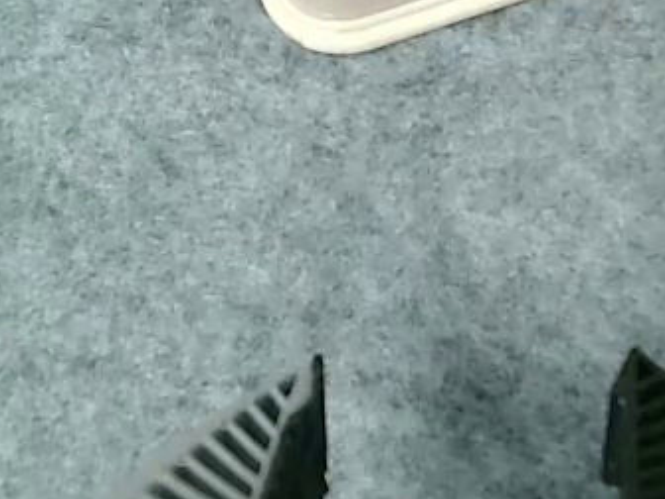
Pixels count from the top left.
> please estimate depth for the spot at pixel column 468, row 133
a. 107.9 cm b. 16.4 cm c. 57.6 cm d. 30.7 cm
b. 16.4 cm
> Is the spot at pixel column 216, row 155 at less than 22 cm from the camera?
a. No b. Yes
b. Yes
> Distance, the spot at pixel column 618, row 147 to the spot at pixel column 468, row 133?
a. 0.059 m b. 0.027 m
b. 0.027 m
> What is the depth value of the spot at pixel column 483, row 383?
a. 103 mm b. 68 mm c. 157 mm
c. 157 mm
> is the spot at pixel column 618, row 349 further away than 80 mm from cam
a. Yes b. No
a. Yes
